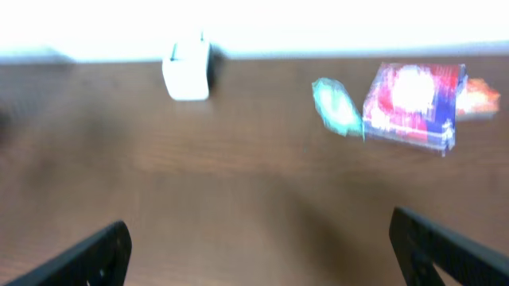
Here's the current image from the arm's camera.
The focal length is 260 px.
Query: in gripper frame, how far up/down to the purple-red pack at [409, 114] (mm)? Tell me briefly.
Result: It's 50 mm down in the gripper's frame.
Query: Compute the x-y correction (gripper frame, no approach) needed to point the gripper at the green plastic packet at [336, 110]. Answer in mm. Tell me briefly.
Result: Move the gripper 139 mm right and 59 mm down.
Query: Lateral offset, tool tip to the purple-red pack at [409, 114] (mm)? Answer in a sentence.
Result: Relative to the jaws, the side-to-side position of the purple-red pack at [409, 114] is 233 mm right.
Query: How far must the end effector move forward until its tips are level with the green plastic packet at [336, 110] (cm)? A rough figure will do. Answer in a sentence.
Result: Measured along the approach axis, the fingertips are short of the green plastic packet at [336, 110] by 34 cm.
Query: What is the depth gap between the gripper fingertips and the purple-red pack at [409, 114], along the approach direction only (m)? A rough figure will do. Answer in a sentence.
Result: To be level with the purple-red pack at [409, 114], the gripper must still advance 0.30 m.
